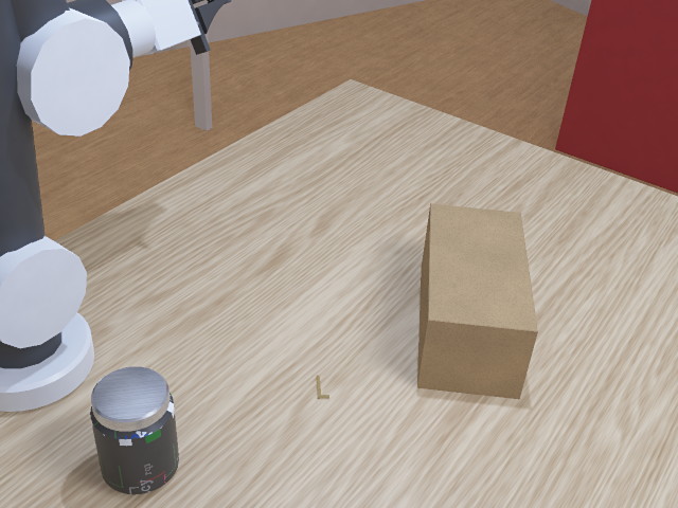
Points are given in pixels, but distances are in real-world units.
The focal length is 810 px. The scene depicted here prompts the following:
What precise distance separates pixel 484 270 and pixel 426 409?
0.533 ft

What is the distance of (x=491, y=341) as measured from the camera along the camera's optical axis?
815 millimetres

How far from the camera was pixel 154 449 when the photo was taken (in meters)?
0.707

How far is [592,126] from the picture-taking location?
280.0cm

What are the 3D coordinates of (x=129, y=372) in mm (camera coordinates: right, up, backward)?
(-187, -106, -723)

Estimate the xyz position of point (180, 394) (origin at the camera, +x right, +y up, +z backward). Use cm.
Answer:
(-16.5, -14.6, -84.1)

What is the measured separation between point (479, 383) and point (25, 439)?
0.459 meters

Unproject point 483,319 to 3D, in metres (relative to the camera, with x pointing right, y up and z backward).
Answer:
(0.145, -0.066, -0.811)

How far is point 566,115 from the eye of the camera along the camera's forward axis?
2840mm

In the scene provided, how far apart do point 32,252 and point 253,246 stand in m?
0.362

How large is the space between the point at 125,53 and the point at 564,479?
0.573 meters

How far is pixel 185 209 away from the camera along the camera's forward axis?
1114 mm

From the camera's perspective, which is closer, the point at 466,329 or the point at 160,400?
the point at 160,400

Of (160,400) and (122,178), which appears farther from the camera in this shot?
(122,178)

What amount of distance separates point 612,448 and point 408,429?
20.7 cm

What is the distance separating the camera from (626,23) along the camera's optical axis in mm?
2568

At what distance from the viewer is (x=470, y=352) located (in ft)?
2.713

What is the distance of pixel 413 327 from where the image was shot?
94.3 cm

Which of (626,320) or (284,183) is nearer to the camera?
(626,320)

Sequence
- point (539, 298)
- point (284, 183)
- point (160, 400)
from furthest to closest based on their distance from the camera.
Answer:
point (284, 183) → point (539, 298) → point (160, 400)

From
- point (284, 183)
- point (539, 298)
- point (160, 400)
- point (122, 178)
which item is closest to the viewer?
point (160, 400)

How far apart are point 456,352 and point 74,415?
39.1cm

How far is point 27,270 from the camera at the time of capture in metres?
0.732
